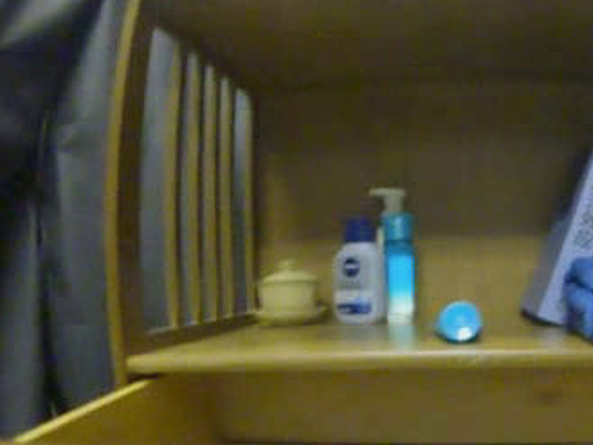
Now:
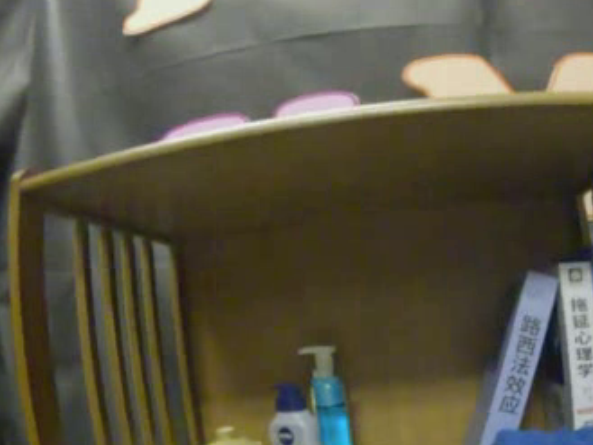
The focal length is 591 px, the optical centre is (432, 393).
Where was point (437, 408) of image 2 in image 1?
[500, 261]
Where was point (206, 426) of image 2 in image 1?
[265, 264]
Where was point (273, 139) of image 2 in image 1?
out of view
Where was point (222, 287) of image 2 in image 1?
[297, 139]
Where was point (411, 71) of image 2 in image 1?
out of view
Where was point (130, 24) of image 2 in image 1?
out of view
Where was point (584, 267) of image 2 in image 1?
out of view
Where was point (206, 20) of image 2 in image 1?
out of view
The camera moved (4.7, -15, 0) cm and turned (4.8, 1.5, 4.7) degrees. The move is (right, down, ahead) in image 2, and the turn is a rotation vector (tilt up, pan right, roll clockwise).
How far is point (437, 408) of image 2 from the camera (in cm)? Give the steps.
Same point in image 1: (500, 261)
Lens distortion: too large to triangulate
Estimated depth ≈ 74.3 cm
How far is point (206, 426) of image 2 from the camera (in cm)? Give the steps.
Same point in image 1: (265, 264)
Lens distortion: too large to triangulate
Estimated depth ≈ 74.4 cm
